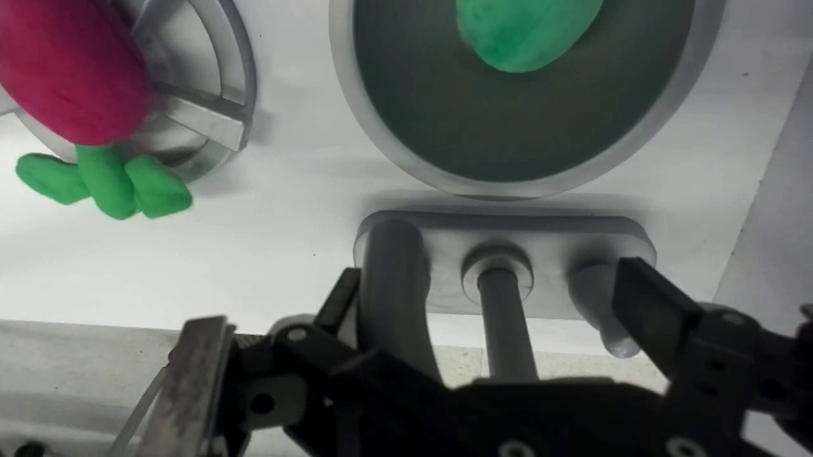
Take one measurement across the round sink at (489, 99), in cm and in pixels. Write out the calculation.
Physical size ≈ 15.5 cm
Endpoints: (346, 99), (683, 99)
Apparent size = 683 - 346 = 337 px
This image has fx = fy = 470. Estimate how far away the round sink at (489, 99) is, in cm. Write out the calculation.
Depth = focal length · physical size / apparent size = 470 · 15.5 / 337 = 21.6 cm
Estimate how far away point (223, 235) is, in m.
0.280
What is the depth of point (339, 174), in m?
0.252
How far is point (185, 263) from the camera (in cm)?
29.4
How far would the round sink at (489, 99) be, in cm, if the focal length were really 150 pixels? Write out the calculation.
Depth = focal length · physical size / apparent size = 150 · 15.5 / 337 = 6.9 cm
